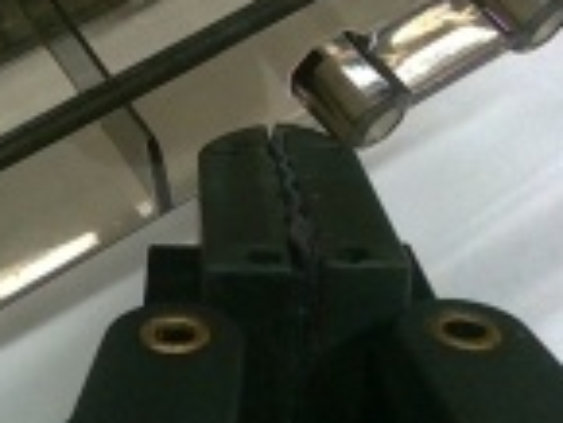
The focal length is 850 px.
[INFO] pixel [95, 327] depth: 13.4 cm
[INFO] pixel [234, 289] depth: 7.3 cm
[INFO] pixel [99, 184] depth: 9.6 cm
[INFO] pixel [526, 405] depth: 6.4 cm
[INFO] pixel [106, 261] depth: 13.5 cm
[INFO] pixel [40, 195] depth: 9.2 cm
